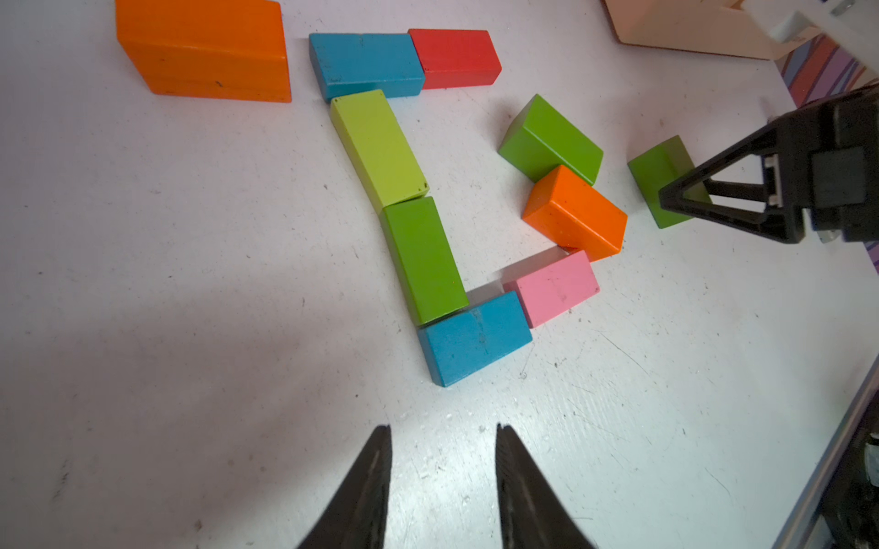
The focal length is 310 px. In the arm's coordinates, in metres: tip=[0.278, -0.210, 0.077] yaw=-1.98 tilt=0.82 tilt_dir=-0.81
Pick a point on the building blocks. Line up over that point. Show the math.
Building blocks: pixel (423, 256)
Going straight down, the gripper lands at: (392, 412)
Error right in the image ≈ 0.010 m
Error up in the image ≈ 0.073 m
Image right, in the arm's axes = (cos(yaw), sin(yaw)) = (cos(-1.98), sin(-1.98)) = (-0.398, -0.917)
Image up, in the arm's axes = (-sin(yaw), cos(yaw)) = (0.917, -0.398)
Move = error right × image right + error up × image up = 0.010 × (-0.398, -0.917) + 0.073 × (0.917, -0.398) = (0.063, -0.038) m
New position = tip + move = (0.278, -0.210) + (0.063, -0.038) = (0.341, -0.248) m
Distance to move = √(0.063² + (-0.038)²) = 0.074 m
Already lined up (within 0.02 m)? 0.074 ≥ 0.02, so no
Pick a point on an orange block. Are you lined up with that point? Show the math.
Orange block: pixel (576, 209)
Going straight down, the gripper lands at: (392, 412)
Error right in the image ≈ 0.102 m
Error up in the image ≈ 0.106 m
Image right, in the arm's axes = (cos(yaw), sin(yaw)) = (cos(-1.98), sin(-1.98)) = (-0.398, -0.917)
Image up, in the arm's axes = (-sin(yaw), cos(yaw)) = (0.917, -0.398)
Move = error right × image right + error up × image up = 0.102 × (-0.398, -0.917) + 0.106 × (0.917, -0.398) = (0.057, -0.136) m
New position = tip + move = (0.278, -0.210) + (0.057, -0.136) = (0.335, -0.346) m
Distance to move = √(0.057² + (-0.136)²) = 0.147 m
Lined up (within 0.02 m)? 0.147 ≥ 0.02, so no
